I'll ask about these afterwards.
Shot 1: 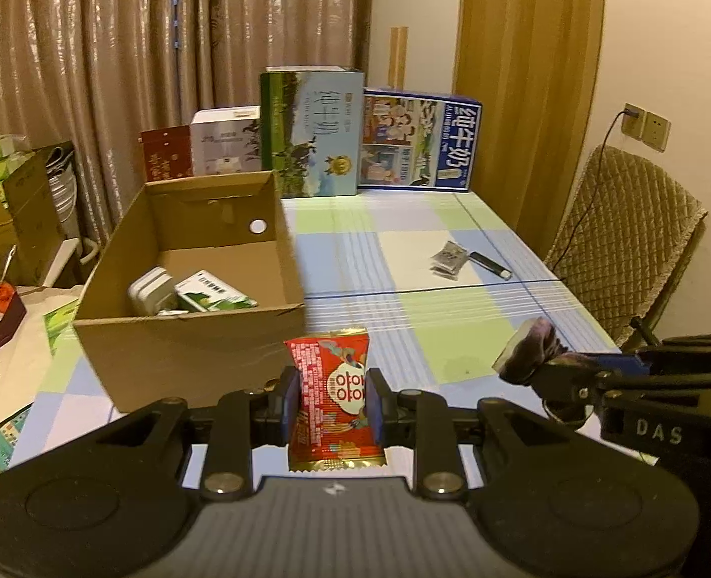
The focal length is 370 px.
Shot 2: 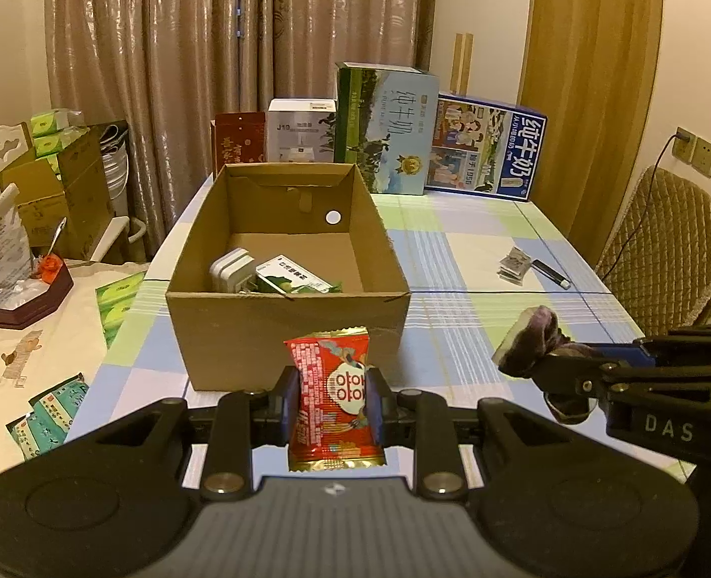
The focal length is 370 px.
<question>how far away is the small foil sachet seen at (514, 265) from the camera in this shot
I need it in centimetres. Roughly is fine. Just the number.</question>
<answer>59</answer>
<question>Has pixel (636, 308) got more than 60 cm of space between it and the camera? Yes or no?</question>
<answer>Yes.</answer>
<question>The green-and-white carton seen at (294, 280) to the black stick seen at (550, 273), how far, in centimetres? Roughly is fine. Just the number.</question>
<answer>45</answer>
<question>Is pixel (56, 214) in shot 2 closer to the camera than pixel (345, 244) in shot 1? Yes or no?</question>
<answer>No.</answer>
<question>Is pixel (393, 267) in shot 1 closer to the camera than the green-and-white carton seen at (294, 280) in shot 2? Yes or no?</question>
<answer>No.</answer>
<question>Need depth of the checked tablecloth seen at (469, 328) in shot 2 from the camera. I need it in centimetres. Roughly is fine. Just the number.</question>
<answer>49</answer>
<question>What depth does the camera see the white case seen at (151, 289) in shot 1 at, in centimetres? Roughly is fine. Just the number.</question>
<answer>41</answer>
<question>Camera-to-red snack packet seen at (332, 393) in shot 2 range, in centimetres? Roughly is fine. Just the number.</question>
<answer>15</answer>
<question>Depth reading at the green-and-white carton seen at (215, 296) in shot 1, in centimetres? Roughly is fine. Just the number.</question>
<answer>46</answer>
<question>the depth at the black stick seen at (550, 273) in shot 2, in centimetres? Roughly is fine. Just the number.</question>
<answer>61</answer>
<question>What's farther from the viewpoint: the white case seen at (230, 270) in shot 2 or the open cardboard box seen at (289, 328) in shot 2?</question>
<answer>white case</answer>
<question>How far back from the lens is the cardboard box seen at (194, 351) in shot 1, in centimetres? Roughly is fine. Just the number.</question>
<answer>30</answer>
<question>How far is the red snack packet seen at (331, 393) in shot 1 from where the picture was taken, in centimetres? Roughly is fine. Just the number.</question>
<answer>15</answer>
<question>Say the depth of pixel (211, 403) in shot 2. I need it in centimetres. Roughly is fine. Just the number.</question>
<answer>36</answer>
